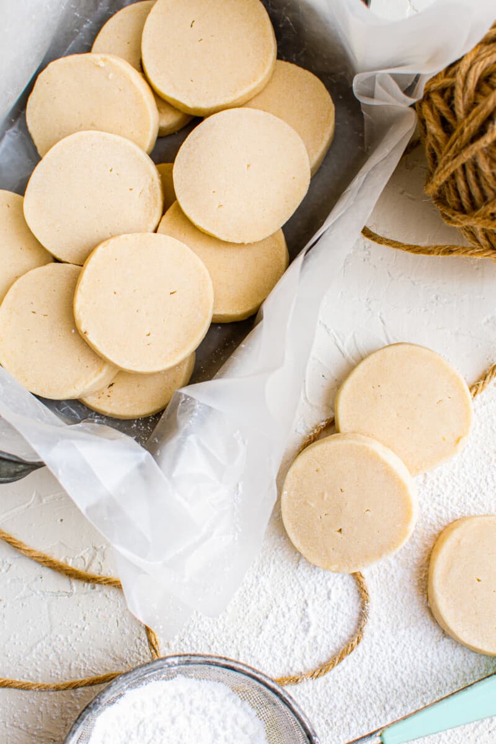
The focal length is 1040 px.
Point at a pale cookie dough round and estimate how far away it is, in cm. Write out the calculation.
Pixel: (348, 502)
Endpoints: (333, 570), (363, 436)
Span in pixels = √((363 − 333)² + (570 − 436)²) = 137 px
Physical span ≈ 5.1 cm
Distance = focal length × physical span ÷ span in pixels = 1040 × 5.1 ÷ 137 = 38.7 cm
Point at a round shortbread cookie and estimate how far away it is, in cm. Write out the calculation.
Pixel: (144, 301)
Endpoints: (110, 239), (177, 364)
Span in pixels = √((177 − 110)² + (364 − 239)²) = 142 px
Physical span ≈ 5.1 cm
Distance = focal length × physical span ÷ span in pixels = 1040 × 5.1 ÷ 142 = 37.4 cm
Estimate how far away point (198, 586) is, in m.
0.368
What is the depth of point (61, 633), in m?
0.396
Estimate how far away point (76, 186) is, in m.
0.383
